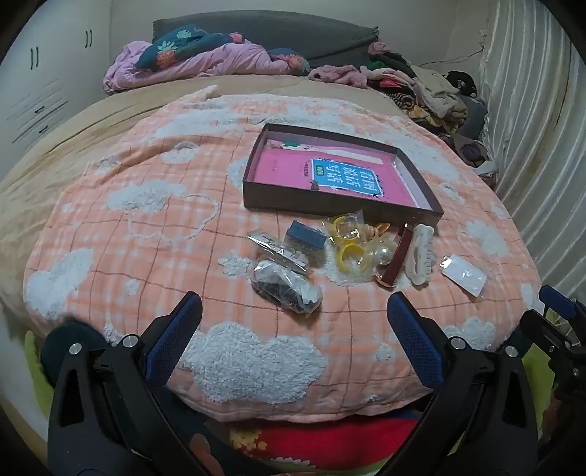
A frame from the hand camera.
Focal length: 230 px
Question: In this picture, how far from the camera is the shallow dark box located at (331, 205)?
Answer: About 29.2 centimetres.

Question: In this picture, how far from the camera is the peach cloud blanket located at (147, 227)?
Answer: About 25.2 centimetres.

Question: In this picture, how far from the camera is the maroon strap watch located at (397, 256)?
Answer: About 24.6 centimetres.

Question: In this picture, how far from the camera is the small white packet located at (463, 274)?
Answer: About 25.2 centimetres.

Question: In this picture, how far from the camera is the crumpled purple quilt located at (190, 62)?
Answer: About 105.0 centimetres.

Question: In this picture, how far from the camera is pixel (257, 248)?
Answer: About 23.5 centimetres.

